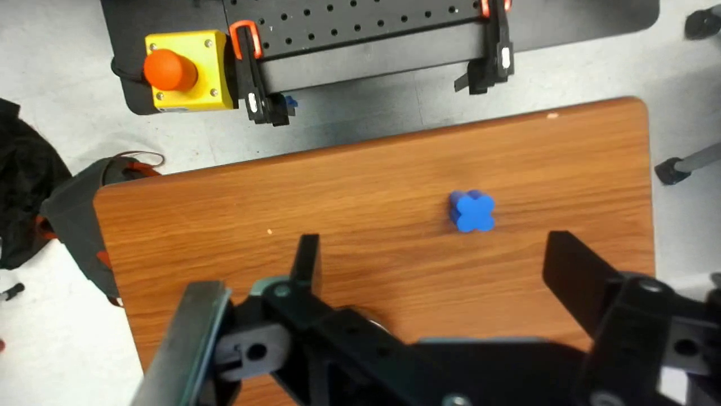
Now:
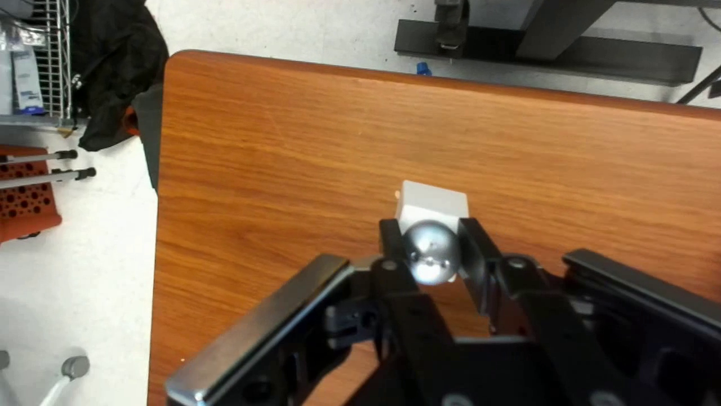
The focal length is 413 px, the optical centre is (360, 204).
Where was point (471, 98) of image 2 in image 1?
[289, 165]
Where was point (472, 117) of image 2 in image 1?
[294, 176]
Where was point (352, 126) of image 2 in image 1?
[228, 202]
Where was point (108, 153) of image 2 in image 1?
[31, 264]
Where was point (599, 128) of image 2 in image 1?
[360, 161]
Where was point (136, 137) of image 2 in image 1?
[54, 240]
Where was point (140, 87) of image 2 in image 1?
[42, 194]
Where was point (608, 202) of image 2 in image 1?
[380, 198]
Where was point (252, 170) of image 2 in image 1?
[176, 248]
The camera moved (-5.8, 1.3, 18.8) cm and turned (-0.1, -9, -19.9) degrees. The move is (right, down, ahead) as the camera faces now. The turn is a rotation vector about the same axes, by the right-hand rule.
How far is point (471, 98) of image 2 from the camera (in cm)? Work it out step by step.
In image 1: (289, 165)
Lens distortion: small
Corrected for the turn = (289, 165) rotated by (0.1, 9, 19.9) degrees = (371, 154)
Shift in x = 371 - 471 = -100 px
Pixels from centre = 371 - 360 = 11 px
Depth = (focal length × move right - pixels from centre × move ahead) / shift = (413 × (-5.8) - 11 × 18.8) / (-100) = (-2395.4 - 206.8) / (-100) = -2602.2 / (-100) = 26.0 cm
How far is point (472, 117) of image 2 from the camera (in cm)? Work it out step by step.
In image 1: (294, 176)
Lens distortion: small
Corrected for the turn = (294, 176) rotated by (0.1, 9, 19.9) degrees = (372, 166)
Shift in x = 372 - 472 = -100 px
Pixels from centre = 372 - 360 = 12 px
Depth = (focal length × move right - pixels from centre × move ahead) / shift = (413 × (-5.8) - 12 × 18.8) / (-100) = (-2395.4 - 225.6) / (-100) = -2621 / (-100) = 26.2 cm
